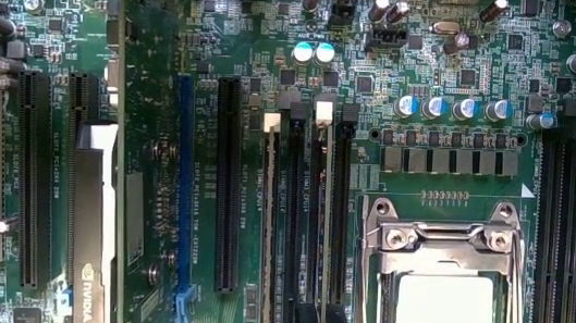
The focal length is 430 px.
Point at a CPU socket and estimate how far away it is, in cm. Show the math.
Location: (442, 292)
Edge pixels: (377, 286), (523, 290)
Apparent size = sqrt((523 - 377)^2 + (290 - 286)^2) = 146 px
True size ≈ 6.7 cm
Depth = focal length * true size / apparent size = 430 * 6.7 / 146 = 19.7 cm
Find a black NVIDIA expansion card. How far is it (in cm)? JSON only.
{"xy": [93, 248], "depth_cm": 11.7}
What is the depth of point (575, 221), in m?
0.19
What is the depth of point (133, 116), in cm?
12.2
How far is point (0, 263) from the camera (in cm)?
18.4
